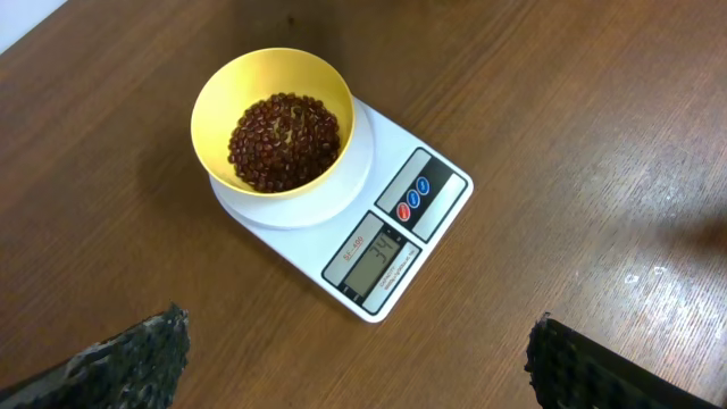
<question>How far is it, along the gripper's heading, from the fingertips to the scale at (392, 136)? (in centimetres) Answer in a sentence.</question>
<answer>Only counting the approach direction, the scale at (392, 136) is forward of the fingertip plane by 25.3 cm.</answer>
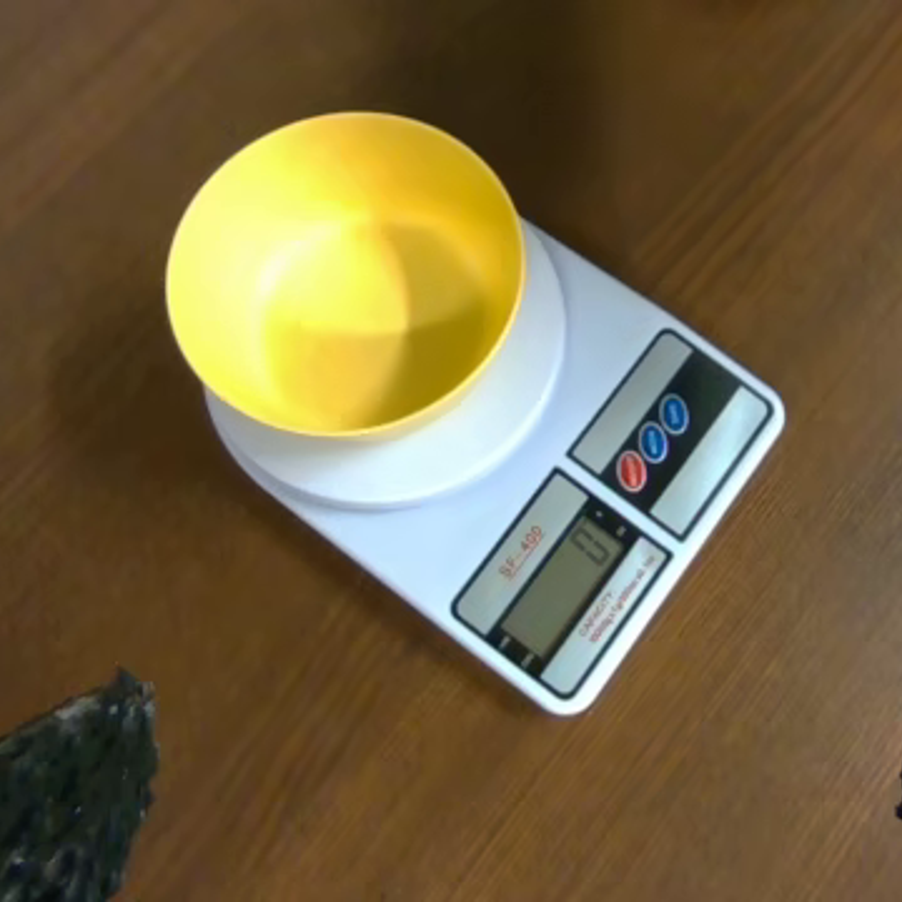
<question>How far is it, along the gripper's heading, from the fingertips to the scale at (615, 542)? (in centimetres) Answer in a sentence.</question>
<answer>Only counting the approach direction, the scale at (615, 542) is forward of the fingertip plane by 19.3 cm.</answer>
